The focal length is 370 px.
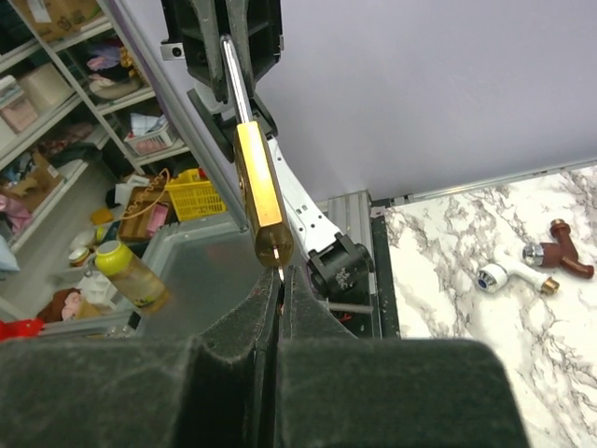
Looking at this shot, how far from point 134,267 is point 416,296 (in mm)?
535

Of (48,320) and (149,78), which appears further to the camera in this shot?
(48,320)

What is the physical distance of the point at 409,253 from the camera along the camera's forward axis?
26.32 inches

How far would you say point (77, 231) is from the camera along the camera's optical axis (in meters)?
2.458

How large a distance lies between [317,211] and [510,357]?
33.1 centimetres

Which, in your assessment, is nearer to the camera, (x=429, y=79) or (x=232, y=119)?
(x=232, y=119)

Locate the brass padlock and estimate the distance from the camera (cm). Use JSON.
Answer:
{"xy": [257, 187], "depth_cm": 14.3}

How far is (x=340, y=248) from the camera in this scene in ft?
1.778

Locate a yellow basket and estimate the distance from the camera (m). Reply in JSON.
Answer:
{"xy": [201, 192], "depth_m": 1.927}

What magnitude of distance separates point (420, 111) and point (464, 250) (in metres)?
0.271

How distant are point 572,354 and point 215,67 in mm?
542

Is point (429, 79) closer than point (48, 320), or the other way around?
point (429, 79)

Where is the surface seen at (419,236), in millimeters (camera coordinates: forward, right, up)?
(690, 223, -20)

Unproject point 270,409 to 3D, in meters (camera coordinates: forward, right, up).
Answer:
(0.066, -0.006, -0.033)

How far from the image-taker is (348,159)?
779 millimetres

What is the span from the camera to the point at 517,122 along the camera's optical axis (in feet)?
2.252

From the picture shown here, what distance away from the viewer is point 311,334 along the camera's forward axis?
0.081 metres

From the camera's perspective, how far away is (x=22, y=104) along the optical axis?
194.8 cm

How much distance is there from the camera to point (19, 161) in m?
1.890

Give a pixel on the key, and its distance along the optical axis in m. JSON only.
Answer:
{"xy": [281, 273], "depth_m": 0.133}
